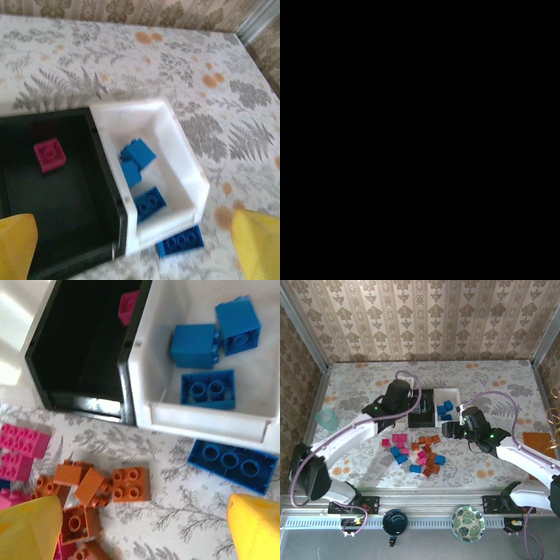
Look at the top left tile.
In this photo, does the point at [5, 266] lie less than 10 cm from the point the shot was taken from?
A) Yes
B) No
A)
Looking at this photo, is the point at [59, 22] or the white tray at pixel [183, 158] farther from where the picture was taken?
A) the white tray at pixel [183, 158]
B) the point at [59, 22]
B)
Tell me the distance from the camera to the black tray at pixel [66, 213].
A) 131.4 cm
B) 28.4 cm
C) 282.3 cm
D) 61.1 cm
B)
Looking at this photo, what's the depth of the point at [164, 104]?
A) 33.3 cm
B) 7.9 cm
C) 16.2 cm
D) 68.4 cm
A)
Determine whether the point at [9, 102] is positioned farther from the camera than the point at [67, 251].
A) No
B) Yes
B)
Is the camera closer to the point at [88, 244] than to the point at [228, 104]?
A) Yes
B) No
A)
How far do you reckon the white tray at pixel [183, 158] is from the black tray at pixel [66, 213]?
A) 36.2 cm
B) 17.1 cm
B)
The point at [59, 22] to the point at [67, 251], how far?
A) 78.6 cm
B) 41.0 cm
B)
